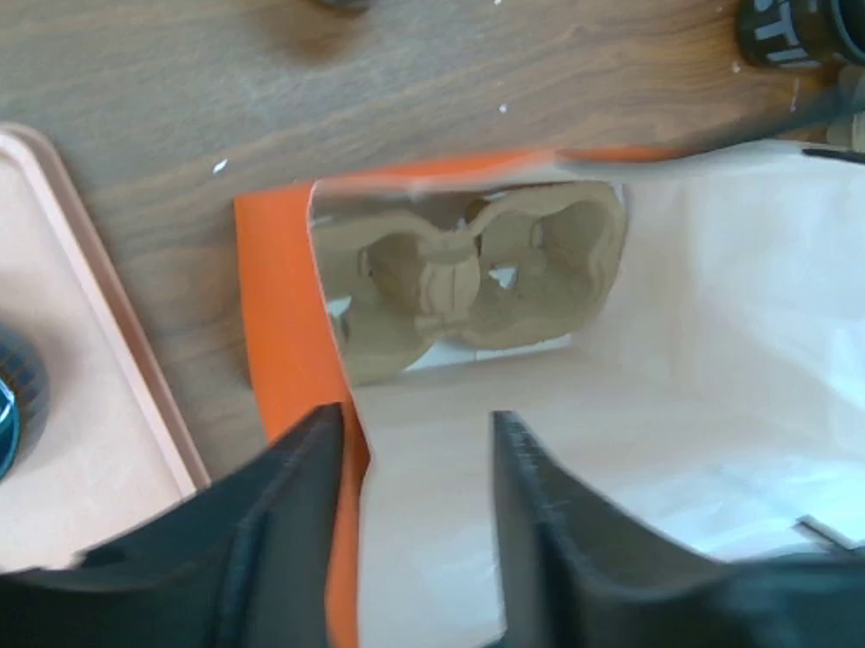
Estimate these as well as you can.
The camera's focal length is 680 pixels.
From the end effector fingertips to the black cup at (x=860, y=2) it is 38.9cm.
